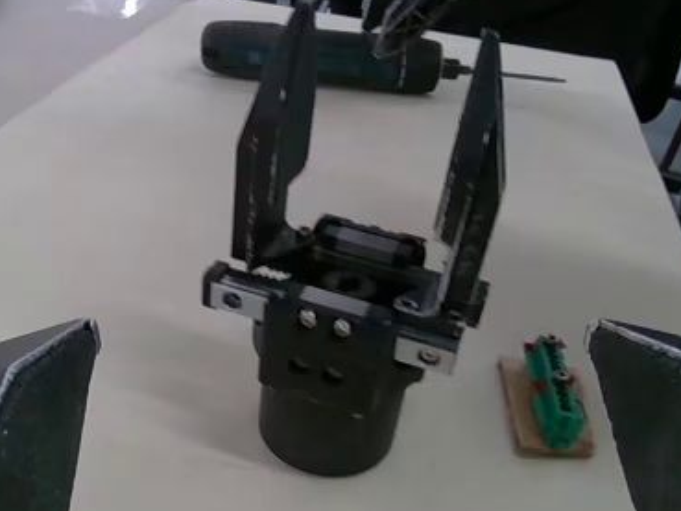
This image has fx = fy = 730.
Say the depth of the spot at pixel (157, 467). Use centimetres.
Its depth is about 22.5 cm.
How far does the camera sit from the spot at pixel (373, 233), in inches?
About 9.4 in.
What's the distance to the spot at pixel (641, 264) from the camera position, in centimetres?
Close to 38.1 cm.
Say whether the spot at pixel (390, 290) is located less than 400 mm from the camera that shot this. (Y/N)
Y
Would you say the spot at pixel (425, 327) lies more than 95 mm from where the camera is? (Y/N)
Y
